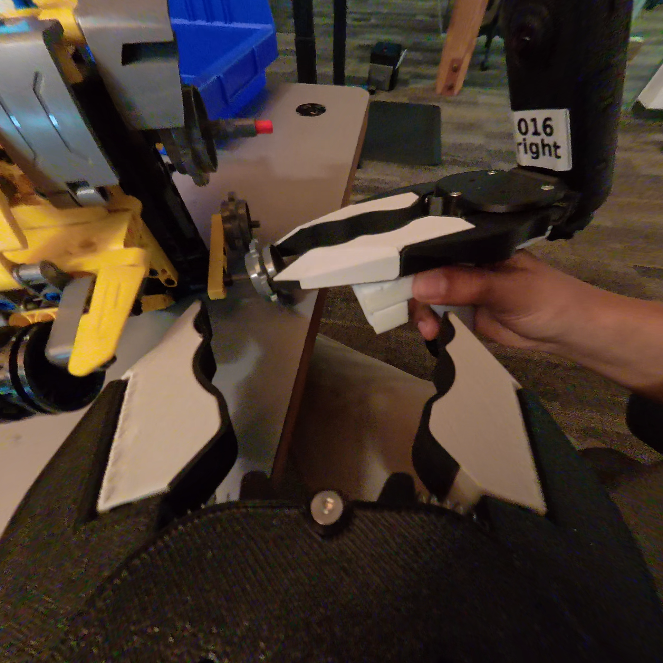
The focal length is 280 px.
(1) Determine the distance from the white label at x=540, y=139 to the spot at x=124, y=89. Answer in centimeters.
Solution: about 18.8cm
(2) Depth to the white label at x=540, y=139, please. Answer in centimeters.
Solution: about 14.8cm
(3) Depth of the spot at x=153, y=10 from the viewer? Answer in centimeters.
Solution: about 7.9cm
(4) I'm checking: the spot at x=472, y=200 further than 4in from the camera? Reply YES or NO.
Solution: YES
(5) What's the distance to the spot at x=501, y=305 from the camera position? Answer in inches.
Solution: about 6.2in
